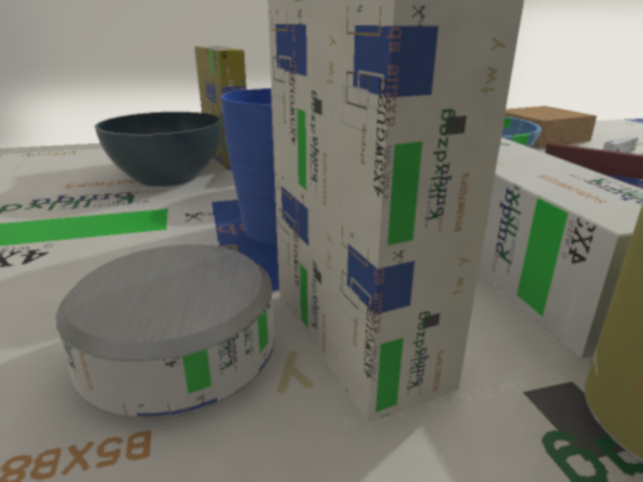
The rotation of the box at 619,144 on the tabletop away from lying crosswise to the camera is 37 deg.
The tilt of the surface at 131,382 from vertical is 0 deg.
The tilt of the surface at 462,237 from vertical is 0 deg.
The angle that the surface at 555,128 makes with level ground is 90 deg.
